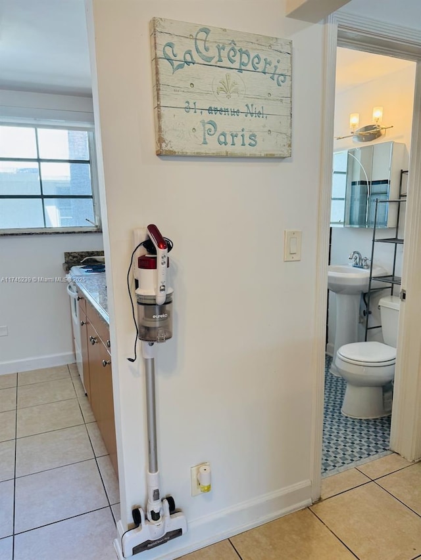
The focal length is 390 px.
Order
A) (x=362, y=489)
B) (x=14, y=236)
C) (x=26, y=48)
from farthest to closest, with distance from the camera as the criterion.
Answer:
(x=14, y=236) → (x=26, y=48) → (x=362, y=489)

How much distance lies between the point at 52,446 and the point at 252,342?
1526mm

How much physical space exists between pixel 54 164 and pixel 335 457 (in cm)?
311

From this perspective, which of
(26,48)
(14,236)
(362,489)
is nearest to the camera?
(362,489)

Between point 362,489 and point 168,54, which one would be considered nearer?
point 168,54

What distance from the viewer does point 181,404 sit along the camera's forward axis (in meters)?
1.50

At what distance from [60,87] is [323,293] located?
2732 millimetres

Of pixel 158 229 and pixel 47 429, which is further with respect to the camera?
pixel 47 429

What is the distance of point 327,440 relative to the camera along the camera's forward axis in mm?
2314

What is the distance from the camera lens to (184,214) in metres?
1.38

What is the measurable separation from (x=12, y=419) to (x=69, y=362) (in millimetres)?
937

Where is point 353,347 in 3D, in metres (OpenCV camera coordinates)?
(1.00, 0.47, 2.70)

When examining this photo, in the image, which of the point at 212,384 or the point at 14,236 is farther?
the point at 14,236

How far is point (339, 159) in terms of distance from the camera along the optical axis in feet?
11.3

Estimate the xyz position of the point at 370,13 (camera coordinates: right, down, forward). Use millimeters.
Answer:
(657, -1096, 1591)

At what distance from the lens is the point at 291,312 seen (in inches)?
64.7

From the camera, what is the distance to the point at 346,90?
3.29 meters

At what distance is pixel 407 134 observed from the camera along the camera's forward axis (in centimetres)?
285

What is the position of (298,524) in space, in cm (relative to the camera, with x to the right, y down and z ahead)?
(39, 108, 170)

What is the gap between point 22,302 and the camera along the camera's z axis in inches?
131

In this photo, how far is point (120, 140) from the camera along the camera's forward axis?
1.25 meters

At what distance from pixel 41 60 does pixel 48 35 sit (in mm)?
413

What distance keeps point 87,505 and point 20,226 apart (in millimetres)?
2364
